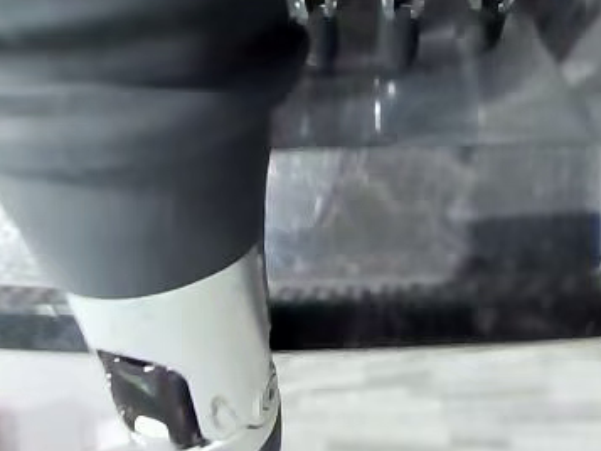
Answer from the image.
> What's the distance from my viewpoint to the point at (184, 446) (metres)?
about 0.080 m
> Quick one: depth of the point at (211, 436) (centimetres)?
about 8.0 cm
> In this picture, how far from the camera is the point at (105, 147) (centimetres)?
about 5.7 cm
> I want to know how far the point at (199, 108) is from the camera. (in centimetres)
about 6.1 cm
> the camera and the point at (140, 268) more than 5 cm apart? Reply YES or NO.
YES
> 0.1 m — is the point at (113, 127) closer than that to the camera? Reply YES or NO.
YES
